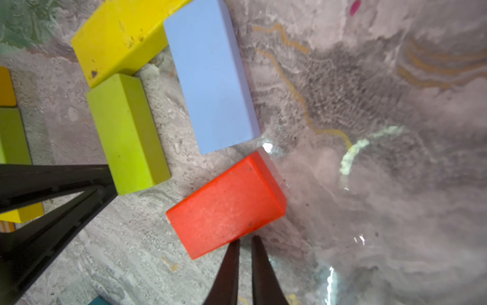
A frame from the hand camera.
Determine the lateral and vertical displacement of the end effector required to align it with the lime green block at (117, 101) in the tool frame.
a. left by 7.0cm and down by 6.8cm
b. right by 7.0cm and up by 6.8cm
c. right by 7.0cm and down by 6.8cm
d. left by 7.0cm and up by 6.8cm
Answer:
d
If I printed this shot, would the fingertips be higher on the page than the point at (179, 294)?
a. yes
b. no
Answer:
a
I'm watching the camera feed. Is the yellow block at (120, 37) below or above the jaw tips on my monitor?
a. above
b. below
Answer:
a
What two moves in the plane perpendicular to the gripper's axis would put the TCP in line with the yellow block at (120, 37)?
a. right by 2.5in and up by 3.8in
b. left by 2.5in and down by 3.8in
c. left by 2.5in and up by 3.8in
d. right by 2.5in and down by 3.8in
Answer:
c
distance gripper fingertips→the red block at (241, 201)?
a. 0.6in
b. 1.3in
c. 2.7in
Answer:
b
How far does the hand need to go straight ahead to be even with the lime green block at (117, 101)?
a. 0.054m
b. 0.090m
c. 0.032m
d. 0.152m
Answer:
c
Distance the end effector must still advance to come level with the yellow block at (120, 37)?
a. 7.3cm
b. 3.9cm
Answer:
b
